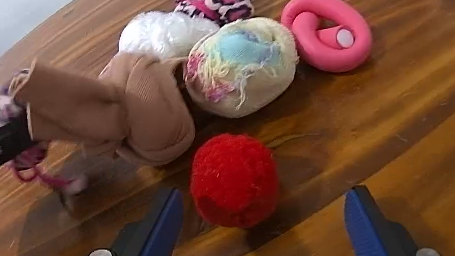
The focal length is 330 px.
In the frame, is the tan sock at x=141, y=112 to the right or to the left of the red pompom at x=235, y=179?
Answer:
left
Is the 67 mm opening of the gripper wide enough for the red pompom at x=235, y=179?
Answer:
yes
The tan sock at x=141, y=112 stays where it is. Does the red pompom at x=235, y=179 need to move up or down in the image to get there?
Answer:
up
